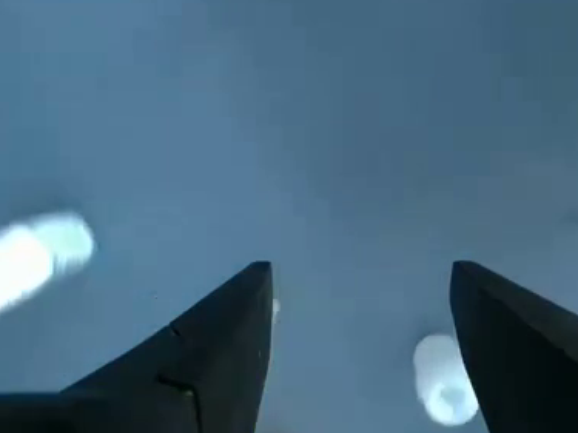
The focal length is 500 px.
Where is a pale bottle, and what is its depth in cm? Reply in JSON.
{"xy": [13, 264], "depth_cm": 27.8}
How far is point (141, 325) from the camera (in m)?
0.35
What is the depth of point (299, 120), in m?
0.33
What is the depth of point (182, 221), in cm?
34.3
